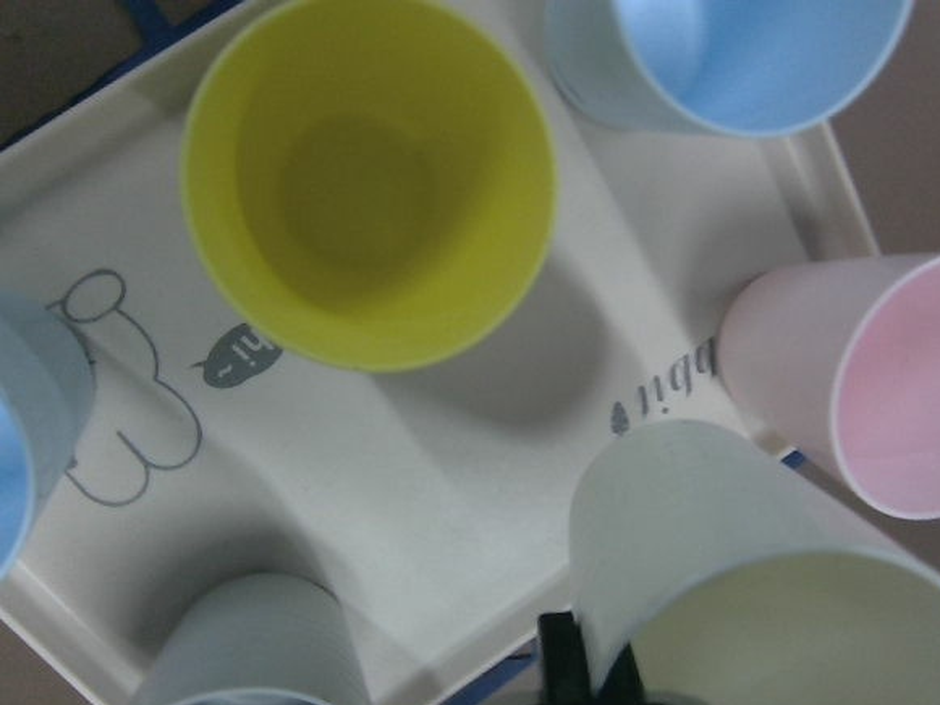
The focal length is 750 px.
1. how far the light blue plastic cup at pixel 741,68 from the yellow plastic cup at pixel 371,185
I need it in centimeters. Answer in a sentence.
They're about 11.5 cm apart.
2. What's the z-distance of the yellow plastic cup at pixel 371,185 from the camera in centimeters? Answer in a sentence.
The depth is 22.9 cm.
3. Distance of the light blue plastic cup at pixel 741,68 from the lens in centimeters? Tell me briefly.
Roughly 21.9 cm from the viewpoint.
